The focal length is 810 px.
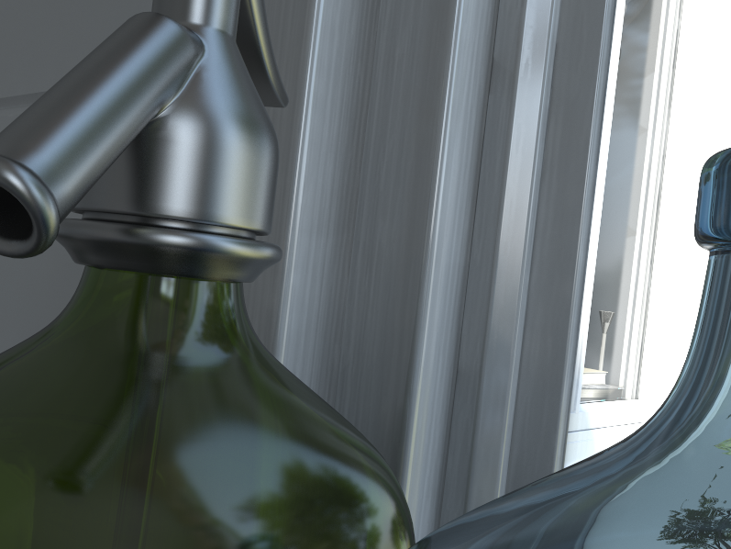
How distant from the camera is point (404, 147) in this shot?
11.1 inches

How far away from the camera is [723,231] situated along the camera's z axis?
1.61 metres

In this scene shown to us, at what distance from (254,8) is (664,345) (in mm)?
164

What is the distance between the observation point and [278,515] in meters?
3.76

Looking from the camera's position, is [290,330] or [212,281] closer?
[290,330]

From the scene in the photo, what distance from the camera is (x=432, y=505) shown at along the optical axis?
28 cm

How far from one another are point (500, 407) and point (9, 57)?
35 centimetres

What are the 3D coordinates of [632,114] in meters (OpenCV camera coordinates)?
(0.09, -0.05, 0.28)

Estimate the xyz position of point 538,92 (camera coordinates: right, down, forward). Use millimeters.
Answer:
(60, -63, 281)

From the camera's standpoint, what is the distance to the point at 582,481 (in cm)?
219

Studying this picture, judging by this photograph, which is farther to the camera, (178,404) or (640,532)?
(640,532)

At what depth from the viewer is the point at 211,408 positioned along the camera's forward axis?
3441 millimetres

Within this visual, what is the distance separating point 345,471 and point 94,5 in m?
2.70

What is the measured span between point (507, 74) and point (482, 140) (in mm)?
24

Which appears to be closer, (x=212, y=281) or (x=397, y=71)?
(x=397, y=71)

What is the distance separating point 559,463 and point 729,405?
7274 millimetres

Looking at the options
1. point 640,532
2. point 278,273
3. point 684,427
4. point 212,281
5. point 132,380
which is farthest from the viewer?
point 640,532

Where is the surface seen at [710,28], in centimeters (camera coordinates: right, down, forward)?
(11, -8, 26)

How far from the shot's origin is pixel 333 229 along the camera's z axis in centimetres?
29

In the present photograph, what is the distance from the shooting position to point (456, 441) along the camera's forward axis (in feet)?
0.94

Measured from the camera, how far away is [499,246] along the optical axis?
0.92 ft

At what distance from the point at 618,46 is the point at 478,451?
0.49ft

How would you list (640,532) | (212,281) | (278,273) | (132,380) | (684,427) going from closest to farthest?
(278,273) → (132,380) → (212,281) → (684,427) → (640,532)
